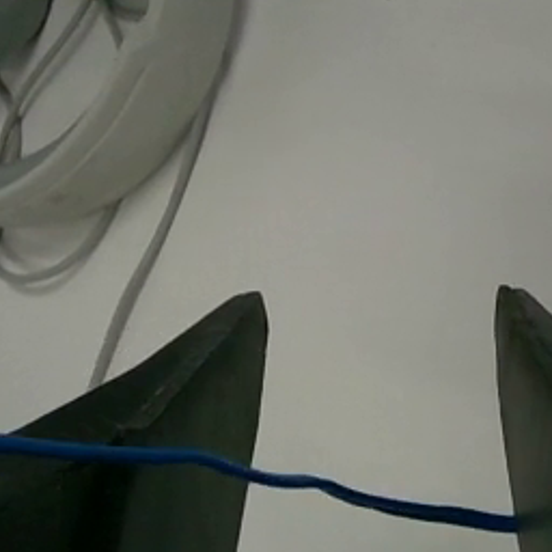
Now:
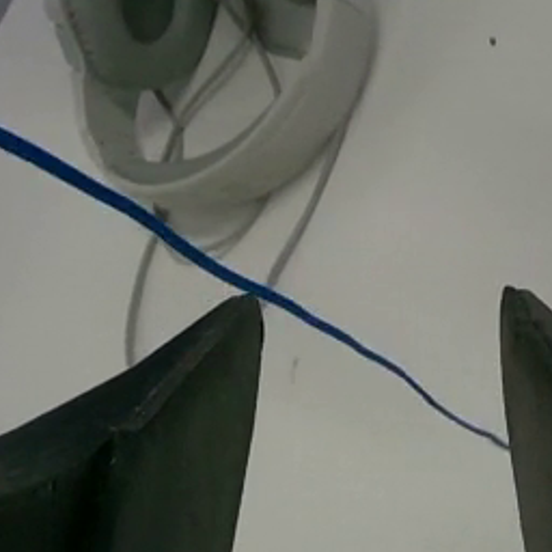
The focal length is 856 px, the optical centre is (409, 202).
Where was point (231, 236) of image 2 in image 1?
[77, 254]
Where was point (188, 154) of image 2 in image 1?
[26, 151]
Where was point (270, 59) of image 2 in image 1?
[119, 26]
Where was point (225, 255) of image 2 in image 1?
[71, 279]
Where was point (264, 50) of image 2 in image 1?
[112, 15]
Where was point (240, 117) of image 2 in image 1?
[87, 101]
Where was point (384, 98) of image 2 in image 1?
[258, 70]
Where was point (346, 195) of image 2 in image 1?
[213, 198]
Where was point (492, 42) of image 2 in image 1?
out of view
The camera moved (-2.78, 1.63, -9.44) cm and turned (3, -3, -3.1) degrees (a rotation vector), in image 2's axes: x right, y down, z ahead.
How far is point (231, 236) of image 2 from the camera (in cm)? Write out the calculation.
Same point in image 1: (77, 254)
Lens distortion: small
With the camera's turn undone = (77, 254) rotated by (-3, 3, 3.1) degrees = (123, 281)
Disparity in x = 123 - 231 = -108 px
Pixels from centre = 123 - 409 = -286 px
Depth = (focal length * move right - pixels from centre * move ahead) / disparity = (856 * (-2.78) - (-286) * (-9.44)) / (-108) = (-2379.68 - 2699.84) / (-108) = -5079.52 / (-108) = 47.0 cm
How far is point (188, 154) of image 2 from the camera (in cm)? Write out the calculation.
Same point in image 1: (26, 151)
Lens distortion: small
With the camera's turn undone = (26, 151) rotated by (-3, 3, 3.1) degrees = (81, 178)
Disparity in x = 81 - 188 = -107 px
Pixels from centre = 81 - 409 = -328 px
Depth = (focal length * move right - pixels from centre * move ahead) / disparity = (856 * (-2.78) - (-328) * (-9.44)) / (-107) = (-2379.68 - 3096.32) / (-107) = -5476 / (-107) = 51.2 cm
